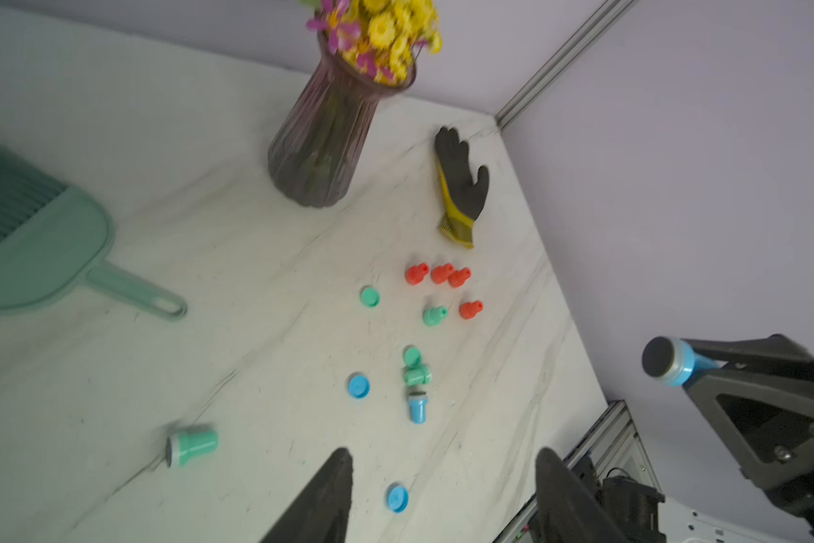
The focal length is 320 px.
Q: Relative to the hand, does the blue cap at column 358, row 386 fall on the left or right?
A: left
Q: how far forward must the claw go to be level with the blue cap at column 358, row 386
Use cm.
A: 24.5 cm
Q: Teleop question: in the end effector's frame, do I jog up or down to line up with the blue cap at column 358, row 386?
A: down
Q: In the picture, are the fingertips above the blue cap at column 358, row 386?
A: no
